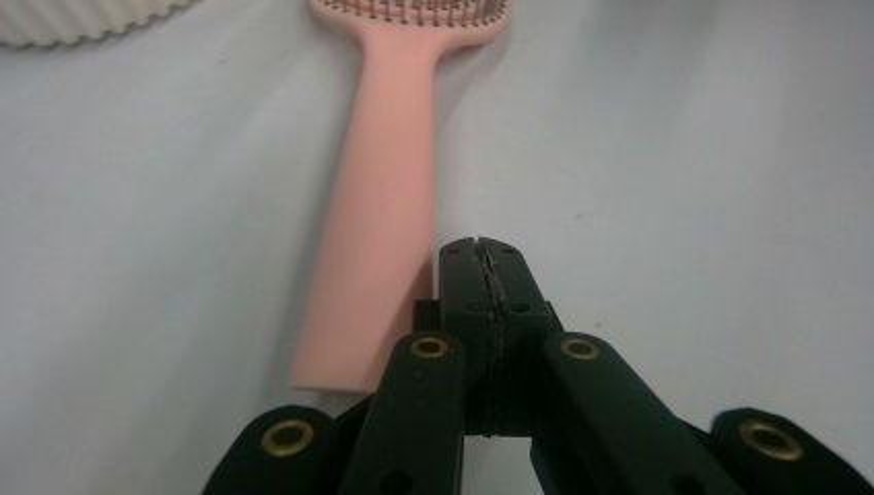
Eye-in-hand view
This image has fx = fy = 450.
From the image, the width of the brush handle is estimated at two centimetres.
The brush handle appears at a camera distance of nine centimetres.
